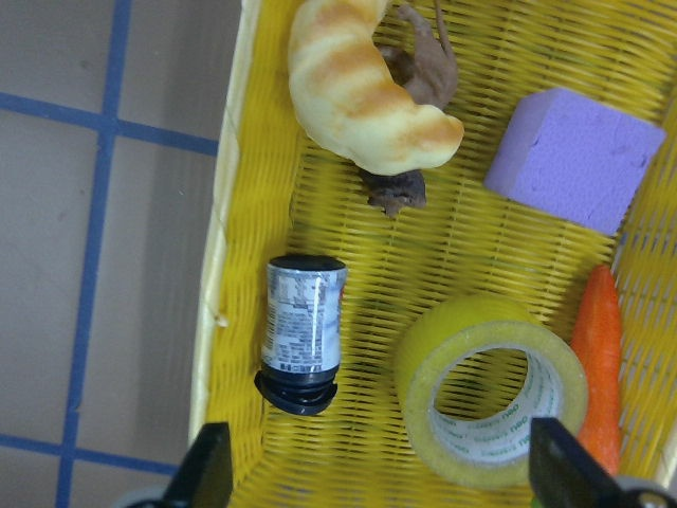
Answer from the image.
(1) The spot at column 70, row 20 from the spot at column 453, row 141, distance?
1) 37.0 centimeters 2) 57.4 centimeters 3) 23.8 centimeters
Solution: 3)
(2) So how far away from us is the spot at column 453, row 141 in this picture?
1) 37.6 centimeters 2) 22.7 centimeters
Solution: 2)
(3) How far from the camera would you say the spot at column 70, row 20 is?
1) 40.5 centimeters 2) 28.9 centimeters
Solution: 2)
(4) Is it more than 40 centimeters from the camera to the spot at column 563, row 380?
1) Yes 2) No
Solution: 2)
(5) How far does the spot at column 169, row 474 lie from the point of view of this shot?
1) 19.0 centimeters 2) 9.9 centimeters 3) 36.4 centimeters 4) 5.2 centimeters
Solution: 3)
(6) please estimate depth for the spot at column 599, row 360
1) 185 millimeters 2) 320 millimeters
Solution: 2)
